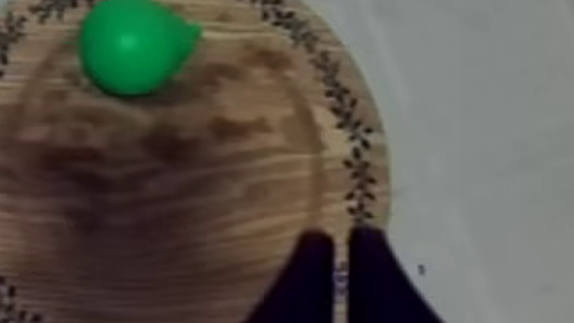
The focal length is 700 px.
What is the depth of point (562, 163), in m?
0.56
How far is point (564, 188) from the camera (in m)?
0.56
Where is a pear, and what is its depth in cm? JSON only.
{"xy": [134, 43], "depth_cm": 40.3}
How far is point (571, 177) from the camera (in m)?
0.56
